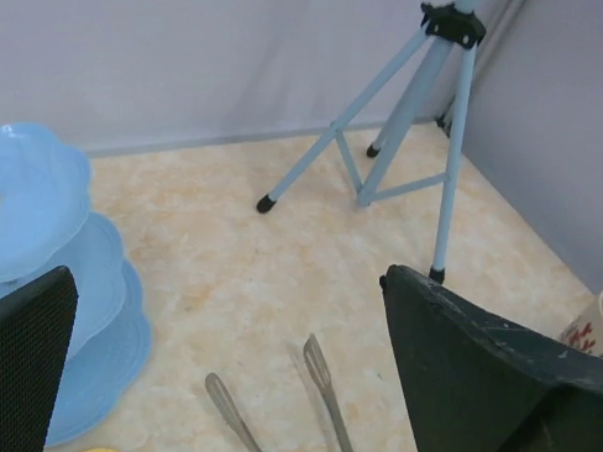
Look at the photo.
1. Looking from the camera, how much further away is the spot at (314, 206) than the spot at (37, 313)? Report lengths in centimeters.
65.0 centimetres
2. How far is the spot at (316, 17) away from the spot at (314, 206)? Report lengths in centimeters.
26.8 centimetres
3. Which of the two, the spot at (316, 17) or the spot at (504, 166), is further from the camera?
The spot at (504, 166)
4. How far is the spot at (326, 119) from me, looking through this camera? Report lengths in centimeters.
92.4 centimetres
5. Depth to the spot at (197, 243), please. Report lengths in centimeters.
65.8 centimetres
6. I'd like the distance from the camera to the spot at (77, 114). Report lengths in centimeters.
68.7 centimetres
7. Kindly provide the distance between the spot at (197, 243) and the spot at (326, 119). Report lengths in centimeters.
37.7 centimetres
